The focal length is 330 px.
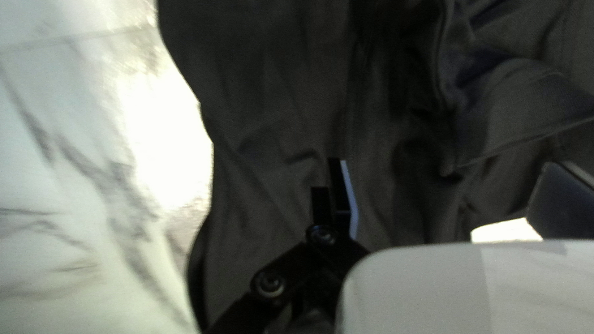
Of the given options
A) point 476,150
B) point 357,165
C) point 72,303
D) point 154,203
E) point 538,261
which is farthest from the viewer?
point 72,303

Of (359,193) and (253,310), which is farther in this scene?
(359,193)

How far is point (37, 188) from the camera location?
0.237 meters

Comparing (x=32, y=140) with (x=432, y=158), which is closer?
(x=432, y=158)

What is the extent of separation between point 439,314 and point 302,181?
15.3 cm

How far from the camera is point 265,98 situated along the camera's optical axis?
0.631 ft

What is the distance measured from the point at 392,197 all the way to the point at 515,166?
0.081 m

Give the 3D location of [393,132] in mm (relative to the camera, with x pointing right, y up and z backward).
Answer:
(57, 26, -203)

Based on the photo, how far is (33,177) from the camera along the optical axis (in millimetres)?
233

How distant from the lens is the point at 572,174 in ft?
0.414

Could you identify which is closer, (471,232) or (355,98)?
(355,98)

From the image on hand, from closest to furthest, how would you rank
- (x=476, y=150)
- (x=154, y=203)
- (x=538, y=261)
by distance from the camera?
(x=538, y=261)
(x=476, y=150)
(x=154, y=203)

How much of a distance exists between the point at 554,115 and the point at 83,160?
291mm

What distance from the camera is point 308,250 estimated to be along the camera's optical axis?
0.100 m

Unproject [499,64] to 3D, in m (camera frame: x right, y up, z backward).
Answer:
(0.107, 0.059, -0.178)

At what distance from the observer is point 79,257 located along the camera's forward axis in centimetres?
26.7

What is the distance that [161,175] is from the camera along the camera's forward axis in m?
0.232

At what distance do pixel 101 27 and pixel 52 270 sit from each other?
202mm

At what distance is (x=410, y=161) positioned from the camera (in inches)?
8.18

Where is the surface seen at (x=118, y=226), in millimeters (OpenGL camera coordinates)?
(-136, -39, -253)

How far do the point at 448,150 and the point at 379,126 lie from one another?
0.041 m

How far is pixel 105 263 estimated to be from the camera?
27.0 cm

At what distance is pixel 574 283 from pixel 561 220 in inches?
2.96
